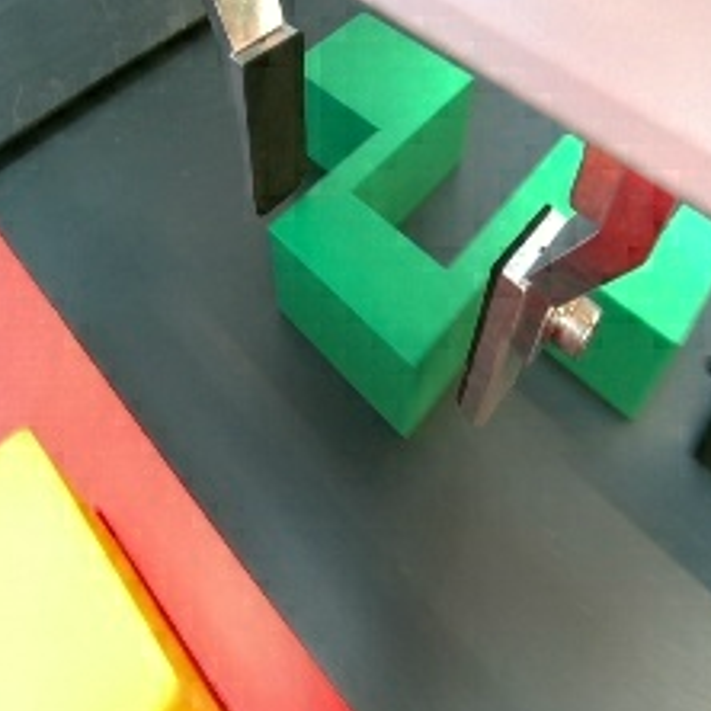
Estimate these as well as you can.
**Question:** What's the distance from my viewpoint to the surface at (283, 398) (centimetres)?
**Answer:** 16.7cm.

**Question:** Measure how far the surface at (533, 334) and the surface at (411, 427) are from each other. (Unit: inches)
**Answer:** 1.9in.

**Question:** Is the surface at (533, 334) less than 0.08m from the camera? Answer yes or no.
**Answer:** No.

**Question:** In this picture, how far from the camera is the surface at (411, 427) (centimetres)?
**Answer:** 15.9cm.

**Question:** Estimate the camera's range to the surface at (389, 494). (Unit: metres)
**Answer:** 0.151m.

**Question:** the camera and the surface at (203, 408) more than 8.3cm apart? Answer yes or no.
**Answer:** Yes.

